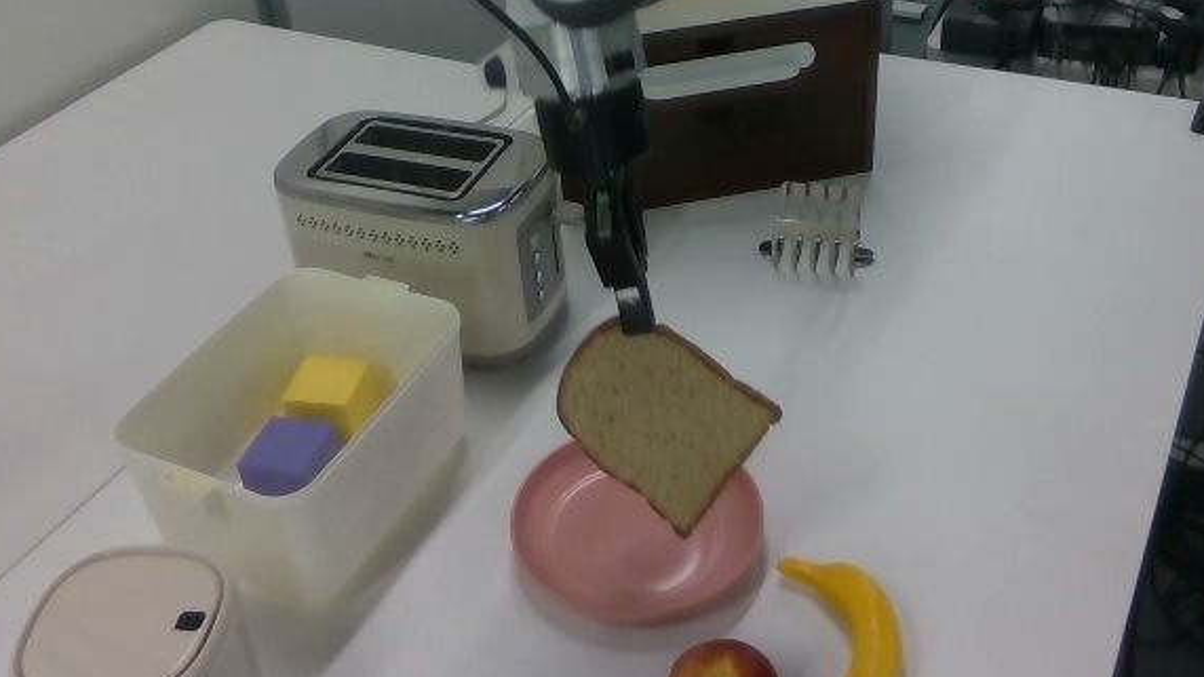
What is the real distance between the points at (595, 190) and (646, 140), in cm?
4.9
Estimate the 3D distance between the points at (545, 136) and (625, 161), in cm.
5.8
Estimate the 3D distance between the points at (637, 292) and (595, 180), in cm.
9.1
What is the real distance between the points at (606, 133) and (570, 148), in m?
0.026
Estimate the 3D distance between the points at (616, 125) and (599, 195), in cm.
4.8
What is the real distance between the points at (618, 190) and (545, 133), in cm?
6.3
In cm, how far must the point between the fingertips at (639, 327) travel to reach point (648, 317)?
1.7
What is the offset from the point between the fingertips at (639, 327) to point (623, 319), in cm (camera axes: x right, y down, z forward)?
-1.2, -0.7, -1.0
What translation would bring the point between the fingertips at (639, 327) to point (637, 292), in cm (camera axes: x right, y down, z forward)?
-0.3, -2.8, -2.5
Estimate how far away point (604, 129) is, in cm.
84.4
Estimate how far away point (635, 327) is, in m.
0.900
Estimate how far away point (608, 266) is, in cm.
85.7
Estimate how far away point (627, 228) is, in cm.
87.4
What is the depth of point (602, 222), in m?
0.843
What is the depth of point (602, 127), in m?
0.844
